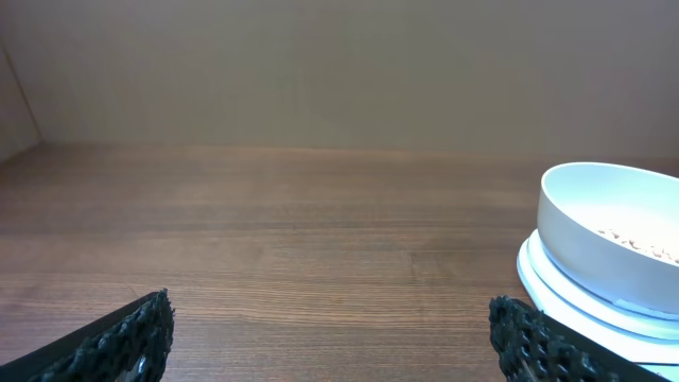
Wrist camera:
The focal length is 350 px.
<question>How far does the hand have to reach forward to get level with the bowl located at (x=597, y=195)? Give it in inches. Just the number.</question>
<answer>9.6</answer>
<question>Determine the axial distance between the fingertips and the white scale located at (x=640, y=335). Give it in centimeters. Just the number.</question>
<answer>11.7</answer>
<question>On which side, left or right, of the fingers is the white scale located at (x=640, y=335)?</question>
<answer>right</answer>
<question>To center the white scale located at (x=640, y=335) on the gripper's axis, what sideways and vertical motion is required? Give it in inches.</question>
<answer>9.1 right and 5.6 down</answer>
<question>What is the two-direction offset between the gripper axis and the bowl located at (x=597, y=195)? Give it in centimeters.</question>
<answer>26.4 right and 8.6 down</answer>
